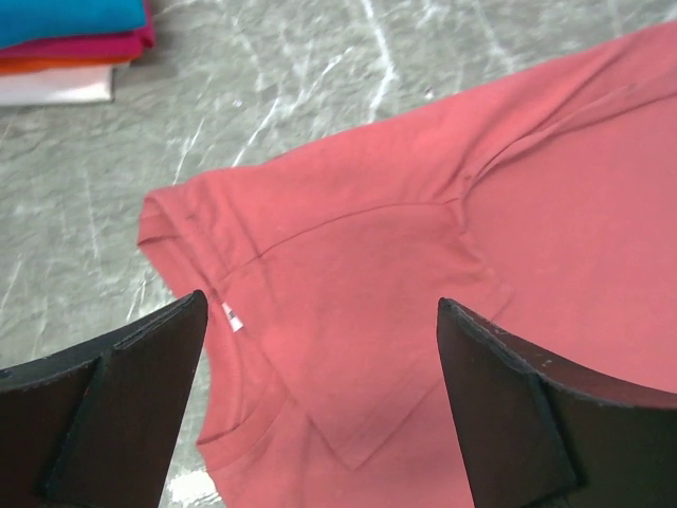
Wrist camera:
Starting at the salmon-pink t-shirt seen at 515,198 in the picture, would you move down or up to reach the pink cloth seen at 130,44? up
Imagine someone sliding the salmon-pink t-shirt seen at 515,198 over to the pink cloth seen at 130,44. Right or left, in the image? left
